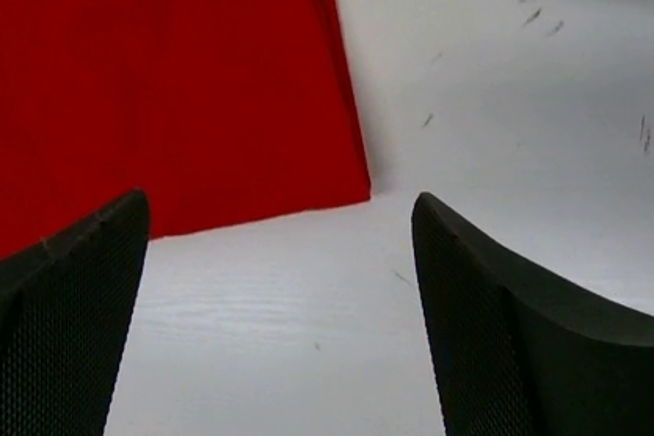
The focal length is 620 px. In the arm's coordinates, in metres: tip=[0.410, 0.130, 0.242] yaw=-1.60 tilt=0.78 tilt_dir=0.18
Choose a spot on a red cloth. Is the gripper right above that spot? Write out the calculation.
Red cloth: at (140, 38)
Spot straight below the gripper: (370, 118)
Error right in the picture ≈ -0.130 m
Error up in the picture ≈ 0.046 m
Picture right, in the arm's axes = (cos(yaw), sin(yaw)) = (cos(-1.60), sin(-1.60)) = (-0.029, -1.000)
Picture up, in the arm's axes = (-sin(yaw), cos(yaw)) = (1.000, -0.029)
Move = error right × picture right + error up × picture up = -0.130 × (-0.029, -1.000) + 0.046 × (1.000, -0.029) = (0.050, 0.129) m
New position = tip + move = (0.410, 0.130) + (0.050, 0.129) = (0.460, 0.259) m
Length of the move = √(0.050² + 0.129²) = 0.138 m
Lined up (within 0.02 m)? 0.138 ≥ 0.02, so no
